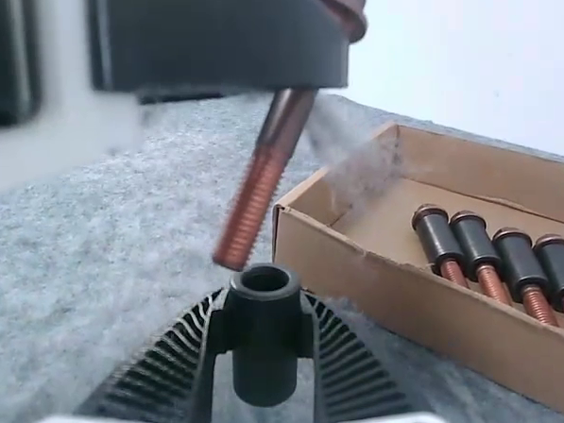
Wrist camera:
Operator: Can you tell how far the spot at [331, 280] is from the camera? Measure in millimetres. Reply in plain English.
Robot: That's 196 millimeters.
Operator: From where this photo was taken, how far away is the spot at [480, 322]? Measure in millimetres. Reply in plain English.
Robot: Its depth is about 161 millimeters.
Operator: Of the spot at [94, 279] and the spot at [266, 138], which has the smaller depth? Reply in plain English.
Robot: Closer: the spot at [266, 138]
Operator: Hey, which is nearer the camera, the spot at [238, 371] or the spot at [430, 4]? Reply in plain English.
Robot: The spot at [238, 371] is the nearer one.
